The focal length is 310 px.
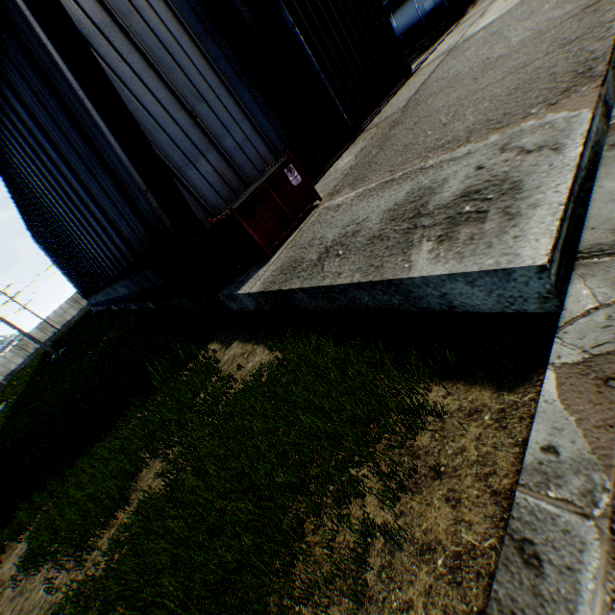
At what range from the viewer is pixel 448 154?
4.43 m

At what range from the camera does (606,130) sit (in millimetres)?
3480

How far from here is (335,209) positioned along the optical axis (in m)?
5.89

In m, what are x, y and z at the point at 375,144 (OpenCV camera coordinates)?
(1.67, -4.01, 7.57)

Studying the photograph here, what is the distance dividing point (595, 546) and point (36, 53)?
9.73 meters

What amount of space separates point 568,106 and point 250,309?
5.48 metres

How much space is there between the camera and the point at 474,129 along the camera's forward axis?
4.49 m

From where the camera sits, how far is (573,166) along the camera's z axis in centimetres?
263

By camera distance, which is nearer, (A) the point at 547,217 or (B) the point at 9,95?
(A) the point at 547,217

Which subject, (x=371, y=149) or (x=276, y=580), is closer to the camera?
(x=276, y=580)

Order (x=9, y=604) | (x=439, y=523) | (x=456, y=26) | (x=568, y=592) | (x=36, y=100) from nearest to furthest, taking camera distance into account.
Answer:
(x=568, y=592), (x=439, y=523), (x=9, y=604), (x=36, y=100), (x=456, y=26)

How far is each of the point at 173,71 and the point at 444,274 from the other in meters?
7.40

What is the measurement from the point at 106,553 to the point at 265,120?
904cm

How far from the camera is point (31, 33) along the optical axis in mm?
5426

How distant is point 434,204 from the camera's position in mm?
3654

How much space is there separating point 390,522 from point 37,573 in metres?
5.80

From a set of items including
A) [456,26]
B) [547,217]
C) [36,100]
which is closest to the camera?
[547,217]

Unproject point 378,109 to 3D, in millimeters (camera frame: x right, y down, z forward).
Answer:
(2385, -6700, 10383)

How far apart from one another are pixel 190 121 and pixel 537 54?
6.61 m

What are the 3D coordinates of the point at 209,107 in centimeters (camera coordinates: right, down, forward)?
(-227, -461, 708)

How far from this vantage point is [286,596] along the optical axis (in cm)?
224

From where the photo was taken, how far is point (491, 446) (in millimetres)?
2170

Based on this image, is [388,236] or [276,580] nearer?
[276,580]
